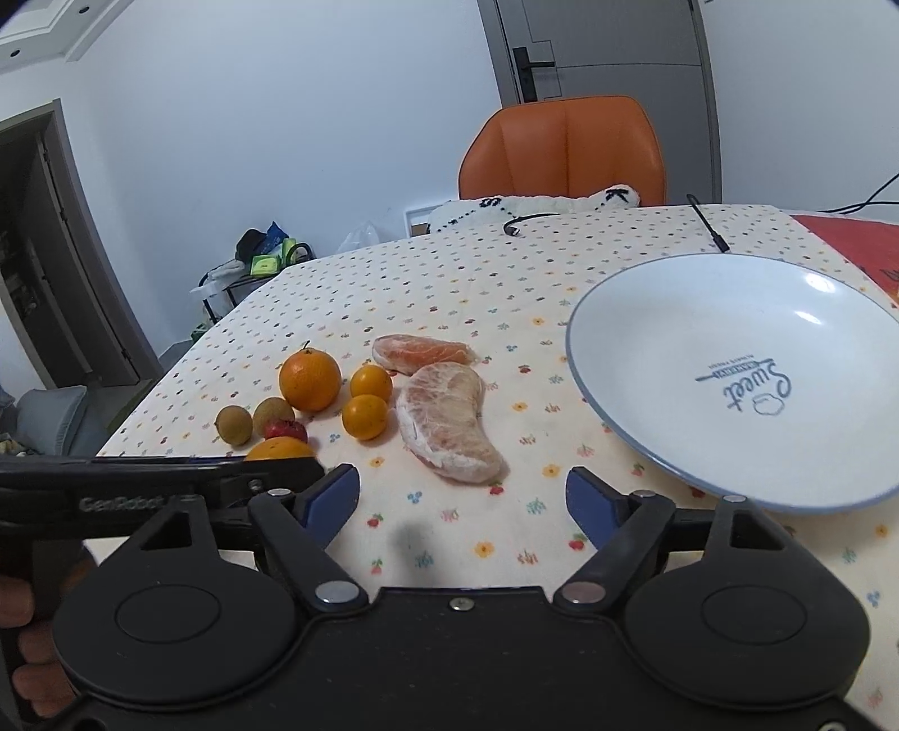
the peeled pomelo segment at (438,402) est. width (metres): 0.038
distance camera to the small orange at (369,379) (metres): 0.239
the white plate vs the flower-print cloth at (498,293) nearer camera: white plate
the peeled pomelo segment at (438,402) distance to camera (metres): 0.214
